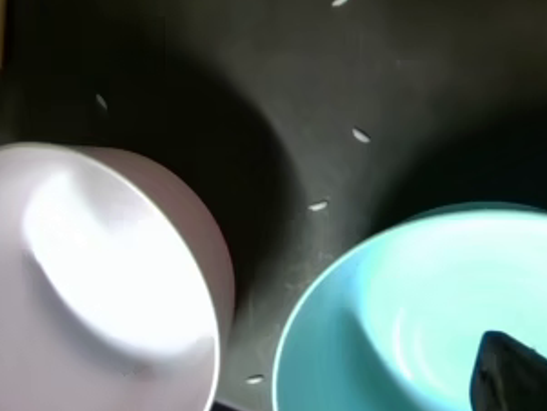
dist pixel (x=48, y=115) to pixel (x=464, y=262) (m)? 0.163 meters.
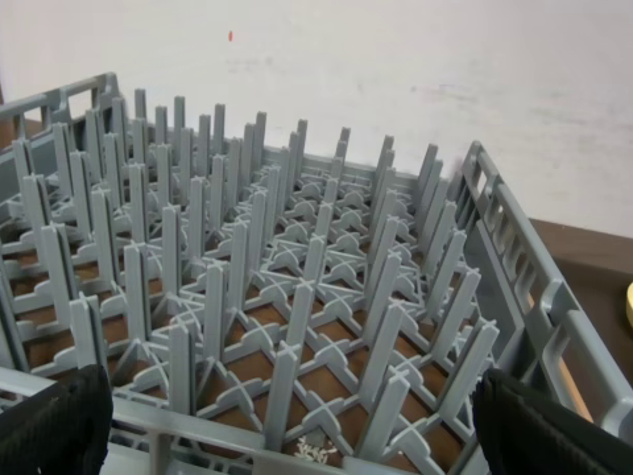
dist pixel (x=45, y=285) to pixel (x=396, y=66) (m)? 0.454 meters.
